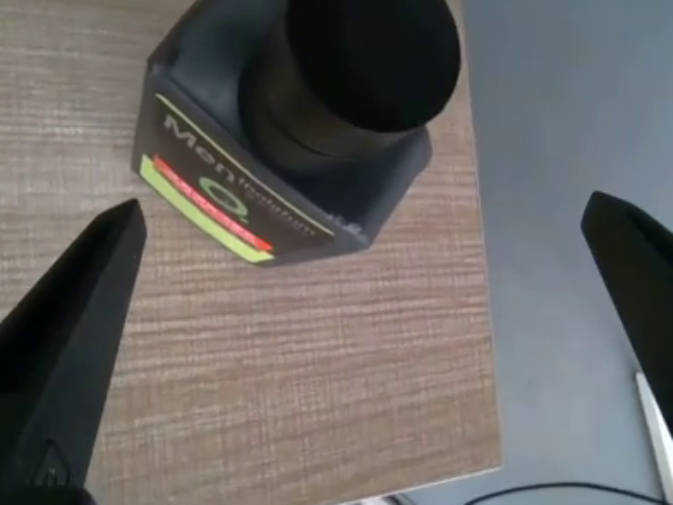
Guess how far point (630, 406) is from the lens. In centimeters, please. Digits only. 137.2
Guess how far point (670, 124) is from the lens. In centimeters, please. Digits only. 145.1
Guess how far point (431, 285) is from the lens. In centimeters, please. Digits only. 25.1
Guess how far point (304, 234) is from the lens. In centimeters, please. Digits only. 14.3
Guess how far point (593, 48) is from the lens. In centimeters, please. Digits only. 135.1
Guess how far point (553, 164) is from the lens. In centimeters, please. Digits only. 129.0
